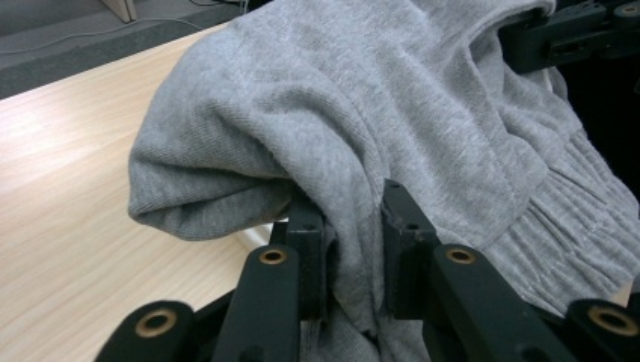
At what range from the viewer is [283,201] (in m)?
0.114

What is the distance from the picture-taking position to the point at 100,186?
0.994 ft

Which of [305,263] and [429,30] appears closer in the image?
[305,263]

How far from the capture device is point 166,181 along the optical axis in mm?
105

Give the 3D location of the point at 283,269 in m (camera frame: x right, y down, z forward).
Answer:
(-0.007, 0.018, 0.065)

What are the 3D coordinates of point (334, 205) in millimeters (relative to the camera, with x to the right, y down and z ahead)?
(4, 7, 86)

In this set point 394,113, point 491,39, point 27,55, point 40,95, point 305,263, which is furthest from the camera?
point 27,55

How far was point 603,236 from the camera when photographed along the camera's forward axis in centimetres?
13.1

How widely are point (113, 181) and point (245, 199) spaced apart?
25.7 cm

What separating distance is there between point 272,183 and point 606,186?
15.6cm

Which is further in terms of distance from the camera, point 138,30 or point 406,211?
point 138,30

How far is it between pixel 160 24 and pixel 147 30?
81mm

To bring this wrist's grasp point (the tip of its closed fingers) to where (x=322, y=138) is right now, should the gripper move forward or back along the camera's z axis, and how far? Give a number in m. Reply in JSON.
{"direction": "back", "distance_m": 0.021}

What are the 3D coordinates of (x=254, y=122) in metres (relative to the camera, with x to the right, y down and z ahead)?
(-0.017, -0.015, 0.087)

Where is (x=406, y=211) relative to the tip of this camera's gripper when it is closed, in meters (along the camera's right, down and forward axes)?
(0.012, 0.001, -0.029)

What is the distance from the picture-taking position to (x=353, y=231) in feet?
0.291

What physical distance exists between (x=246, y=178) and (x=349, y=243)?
0.042 m

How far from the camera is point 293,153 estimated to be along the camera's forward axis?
86mm

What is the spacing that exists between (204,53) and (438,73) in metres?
0.091

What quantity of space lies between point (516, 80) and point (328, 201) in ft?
0.419

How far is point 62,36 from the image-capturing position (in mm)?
1383

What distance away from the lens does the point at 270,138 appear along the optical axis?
86 millimetres

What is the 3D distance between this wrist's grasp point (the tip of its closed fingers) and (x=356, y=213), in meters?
0.022

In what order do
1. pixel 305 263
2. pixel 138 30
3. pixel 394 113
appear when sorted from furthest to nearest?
1. pixel 138 30
2. pixel 394 113
3. pixel 305 263

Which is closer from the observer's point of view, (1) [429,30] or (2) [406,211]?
(2) [406,211]

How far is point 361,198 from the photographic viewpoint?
0.092 m

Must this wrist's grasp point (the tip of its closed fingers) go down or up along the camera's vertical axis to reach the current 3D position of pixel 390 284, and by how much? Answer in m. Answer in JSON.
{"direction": "down", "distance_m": 0.020}
